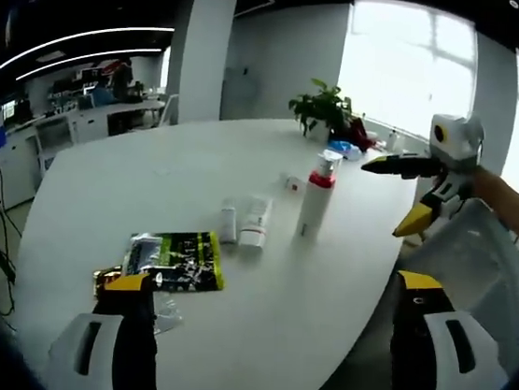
The answer for where the small white bottle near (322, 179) is vertically in the image relative to the potted plant is down.
Against the potted plant, in depth from the camera, the small white bottle is closer.
